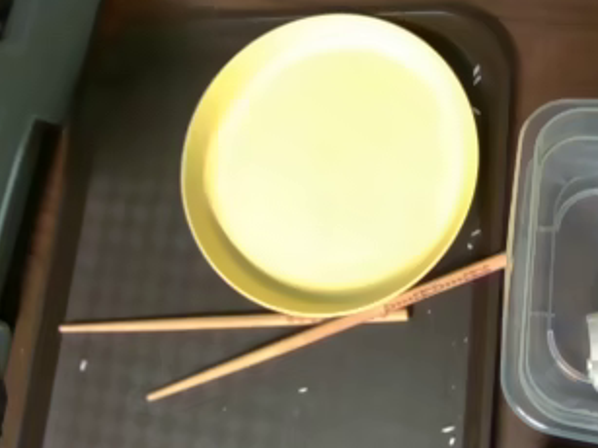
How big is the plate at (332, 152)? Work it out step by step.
Real size ≈ 18.6 cm
Opposite edges: (193, 233), (466, 96)
Size in the image = √((466 - 193)² + (233 - 96)²) = 305 px
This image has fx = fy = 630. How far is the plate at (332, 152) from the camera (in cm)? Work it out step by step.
Distance from the camera = focal length × real size / size in the image = 630 × 18.6 / 305 = 38.4 cm
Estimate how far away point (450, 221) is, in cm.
35.5
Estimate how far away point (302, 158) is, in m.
0.400
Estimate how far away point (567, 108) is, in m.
0.349
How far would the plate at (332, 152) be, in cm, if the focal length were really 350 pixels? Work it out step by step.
Distance from the camera = focal length × real size / size in the image = 350 × 18.6 / 305 = 21.3 cm
